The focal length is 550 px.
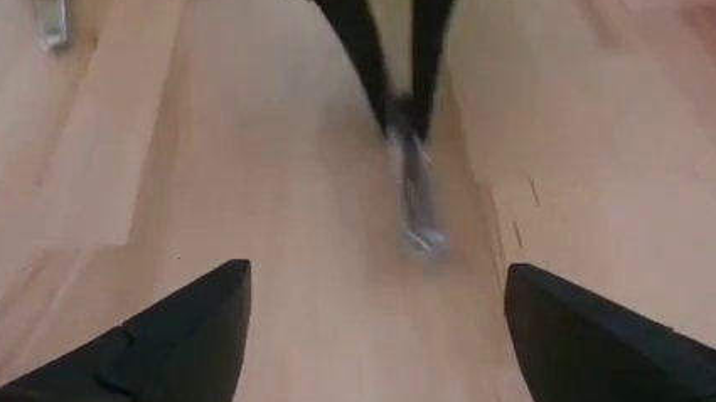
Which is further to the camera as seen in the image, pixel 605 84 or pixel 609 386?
pixel 605 84

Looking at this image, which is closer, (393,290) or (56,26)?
(393,290)

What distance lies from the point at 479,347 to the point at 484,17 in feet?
0.565

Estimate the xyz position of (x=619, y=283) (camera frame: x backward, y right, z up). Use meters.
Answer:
(-0.183, 0.086, -0.027)

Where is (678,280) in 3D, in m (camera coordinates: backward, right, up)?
(-0.182, 0.105, -0.026)

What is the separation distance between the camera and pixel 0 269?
0.686 ft

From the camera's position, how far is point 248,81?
0.859 feet

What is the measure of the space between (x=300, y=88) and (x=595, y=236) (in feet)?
0.466

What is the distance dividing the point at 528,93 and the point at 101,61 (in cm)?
21.6

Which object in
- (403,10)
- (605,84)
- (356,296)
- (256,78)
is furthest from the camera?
(403,10)

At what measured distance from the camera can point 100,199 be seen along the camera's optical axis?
0.226 meters

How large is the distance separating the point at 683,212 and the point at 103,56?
28.0cm

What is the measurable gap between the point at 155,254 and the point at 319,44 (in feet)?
0.438

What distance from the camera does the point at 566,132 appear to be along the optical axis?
0.225m

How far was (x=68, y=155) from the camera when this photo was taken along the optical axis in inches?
9.61

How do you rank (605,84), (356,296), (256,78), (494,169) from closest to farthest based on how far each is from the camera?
(356,296) → (494,169) → (605,84) → (256,78)

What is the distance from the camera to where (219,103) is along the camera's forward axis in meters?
0.254

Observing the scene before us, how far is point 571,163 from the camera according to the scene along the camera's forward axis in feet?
0.703

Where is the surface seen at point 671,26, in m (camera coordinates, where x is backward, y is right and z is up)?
(-0.257, 0.146, 0.082)

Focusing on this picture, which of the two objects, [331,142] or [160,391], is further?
[331,142]

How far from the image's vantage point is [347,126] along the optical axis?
0.238 meters

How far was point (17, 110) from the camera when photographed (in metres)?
0.267
